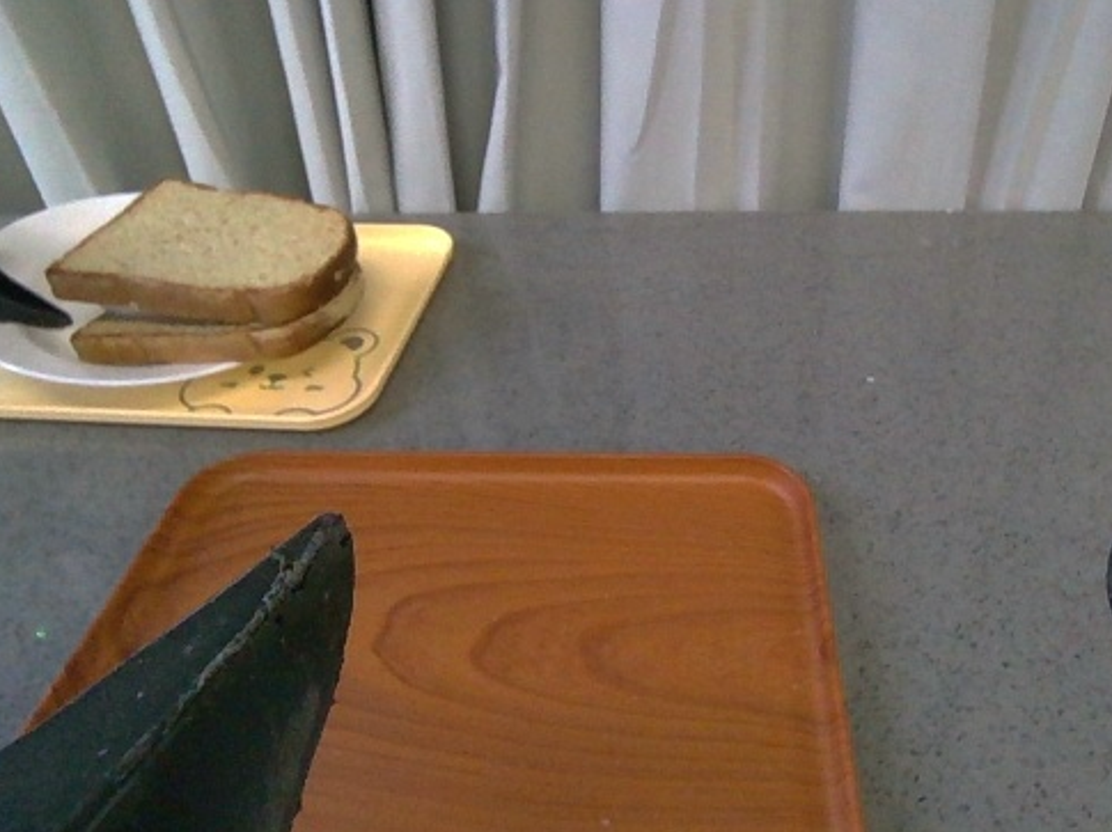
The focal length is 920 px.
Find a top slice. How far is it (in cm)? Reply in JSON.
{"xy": [200, 253], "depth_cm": 52.3}
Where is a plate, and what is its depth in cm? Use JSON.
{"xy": [21, 248], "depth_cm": 61.8}
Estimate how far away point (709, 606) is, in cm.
39.1
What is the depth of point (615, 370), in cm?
54.3
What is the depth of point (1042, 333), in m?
0.567
